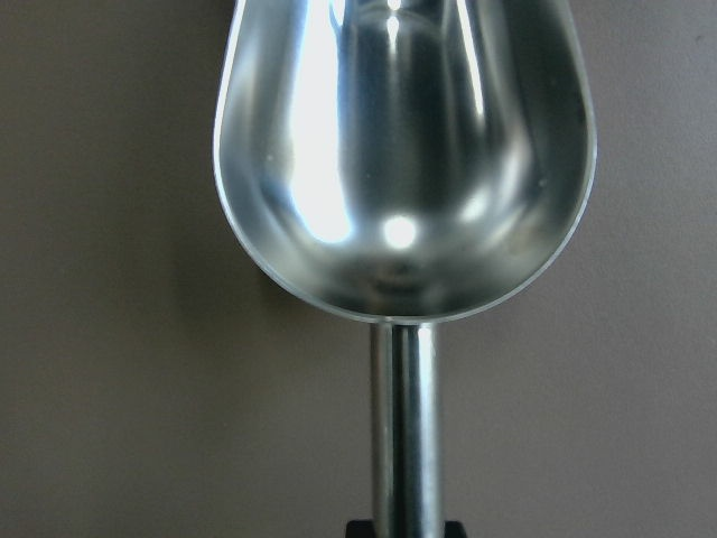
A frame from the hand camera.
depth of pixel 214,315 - 186 millimeters
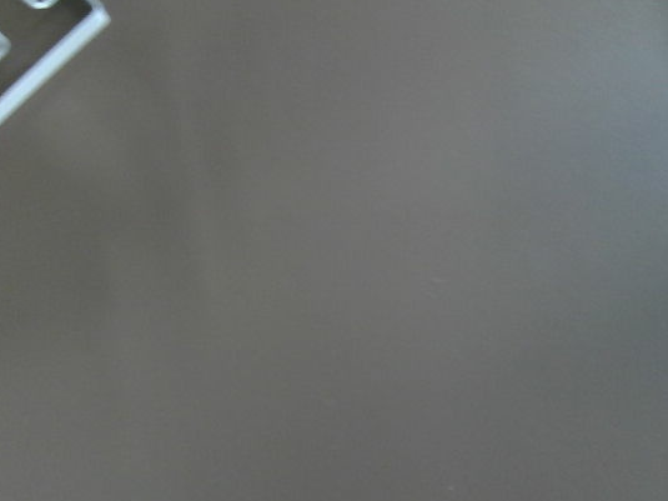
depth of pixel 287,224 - 307 millimeters
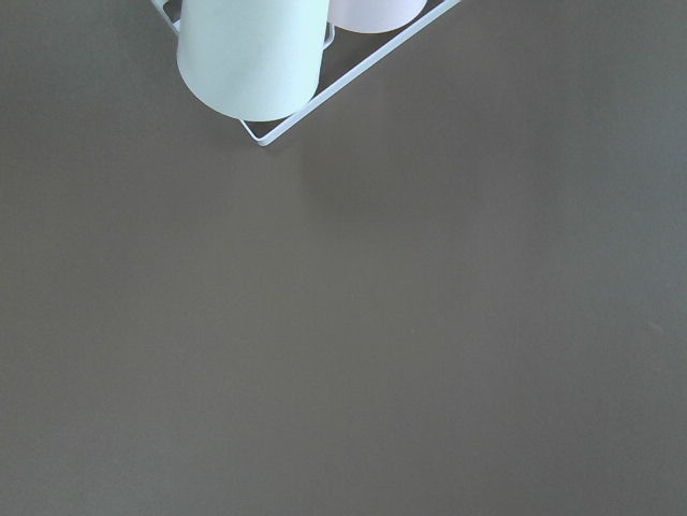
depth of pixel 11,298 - 307 millimeters
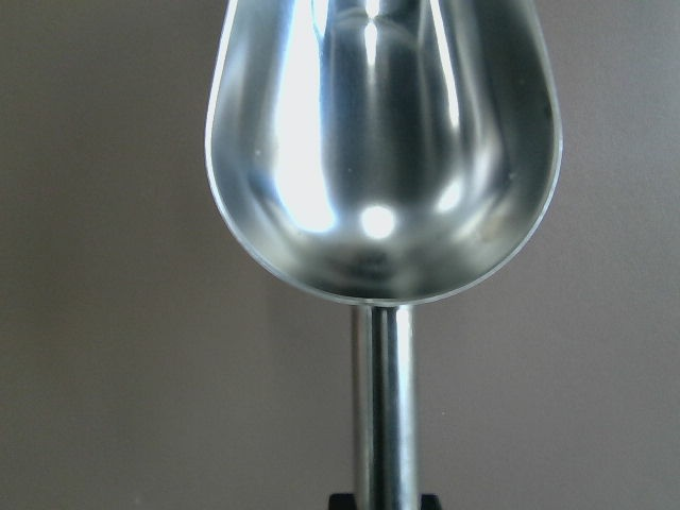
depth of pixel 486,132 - 145 millimeters
